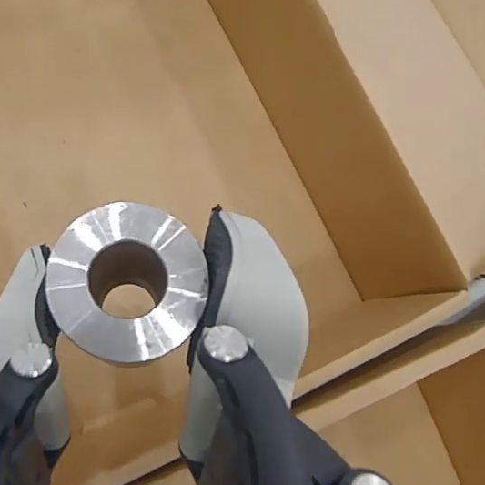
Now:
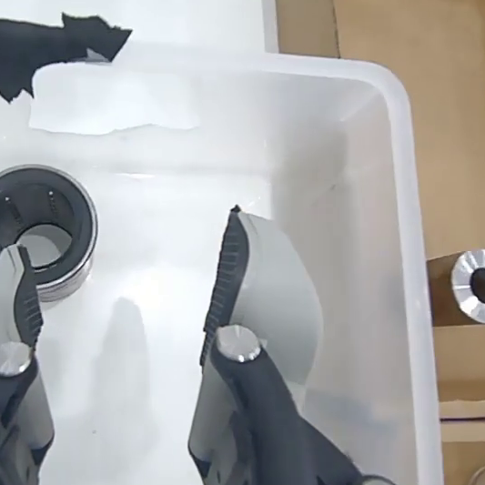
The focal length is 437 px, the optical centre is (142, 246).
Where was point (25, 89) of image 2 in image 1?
out of view
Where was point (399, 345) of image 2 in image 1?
out of view
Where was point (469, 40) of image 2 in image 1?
out of view
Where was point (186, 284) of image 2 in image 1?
out of view
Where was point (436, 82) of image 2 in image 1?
[83, 54]
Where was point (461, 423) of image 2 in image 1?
out of view
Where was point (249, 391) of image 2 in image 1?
on the gripper
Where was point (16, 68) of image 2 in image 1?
out of view
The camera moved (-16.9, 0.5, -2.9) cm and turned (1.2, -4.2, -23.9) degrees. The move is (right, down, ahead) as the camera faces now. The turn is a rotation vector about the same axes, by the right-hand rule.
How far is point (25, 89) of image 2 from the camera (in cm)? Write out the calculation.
Match in image 1: out of view, so can't triangulate
Depth by eye ≈ 17.7 cm
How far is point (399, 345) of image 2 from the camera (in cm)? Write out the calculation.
Match in image 1: out of view, so can't triangulate
Depth by eye ≈ 15.5 cm
